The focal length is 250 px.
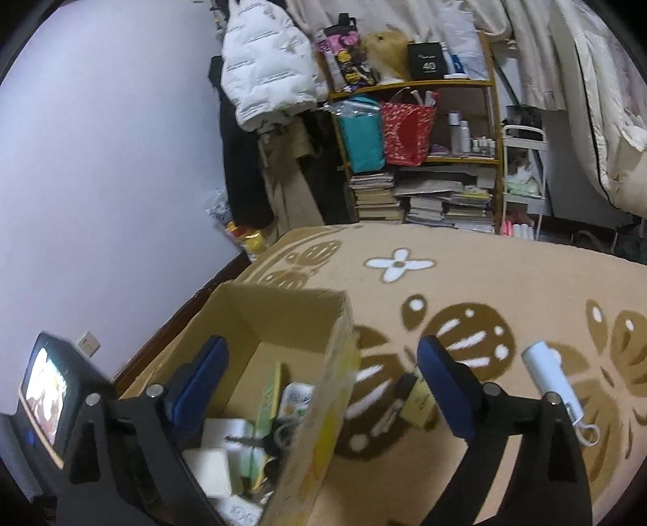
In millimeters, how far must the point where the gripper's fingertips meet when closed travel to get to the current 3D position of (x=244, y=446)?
156

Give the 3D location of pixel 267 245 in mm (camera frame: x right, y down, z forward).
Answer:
(-274, -111, 1189)

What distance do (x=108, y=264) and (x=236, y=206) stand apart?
0.636 metres

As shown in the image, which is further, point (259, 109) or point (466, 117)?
point (466, 117)

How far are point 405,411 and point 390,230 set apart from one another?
14.44 inches

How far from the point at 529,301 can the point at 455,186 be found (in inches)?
32.78

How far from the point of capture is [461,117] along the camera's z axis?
0.847 metres

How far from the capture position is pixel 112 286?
77.1 cm

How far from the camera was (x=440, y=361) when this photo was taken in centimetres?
8.2

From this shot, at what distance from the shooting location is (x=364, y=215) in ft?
3.743

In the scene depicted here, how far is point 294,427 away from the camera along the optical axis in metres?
0.171

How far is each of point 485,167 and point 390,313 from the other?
36.47 inches

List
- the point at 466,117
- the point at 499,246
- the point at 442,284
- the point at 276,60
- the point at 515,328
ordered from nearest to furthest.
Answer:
the point at 515,328 < the point at 442,284 < the point at 499,246 < the point at 276,60 < the point at 466,117

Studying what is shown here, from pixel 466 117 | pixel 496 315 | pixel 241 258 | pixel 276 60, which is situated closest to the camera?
pixel 496 315

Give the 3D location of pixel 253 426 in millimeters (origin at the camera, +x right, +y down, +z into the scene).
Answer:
(-73, 165, 215)

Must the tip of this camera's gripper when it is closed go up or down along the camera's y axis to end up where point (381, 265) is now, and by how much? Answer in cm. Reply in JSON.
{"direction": "up", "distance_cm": 4.1}

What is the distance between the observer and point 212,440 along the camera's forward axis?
0.188 meters

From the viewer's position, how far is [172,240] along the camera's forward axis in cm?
99.8

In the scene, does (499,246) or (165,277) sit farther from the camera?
(165,277)

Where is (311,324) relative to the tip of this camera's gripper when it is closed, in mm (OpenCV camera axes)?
(-13, 21, 121)

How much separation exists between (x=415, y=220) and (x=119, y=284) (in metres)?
1.347

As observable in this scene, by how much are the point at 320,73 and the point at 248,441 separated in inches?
42.76

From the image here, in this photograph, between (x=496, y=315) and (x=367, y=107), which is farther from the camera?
(x=367, y=107)

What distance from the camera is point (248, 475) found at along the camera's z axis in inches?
6.26

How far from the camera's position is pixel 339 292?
20.7 cm

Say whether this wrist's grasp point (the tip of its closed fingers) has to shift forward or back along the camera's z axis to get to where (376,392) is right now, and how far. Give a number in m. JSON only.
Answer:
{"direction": "forward", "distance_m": 0.104}

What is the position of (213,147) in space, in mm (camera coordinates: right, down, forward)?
(-552, -605, 1058)
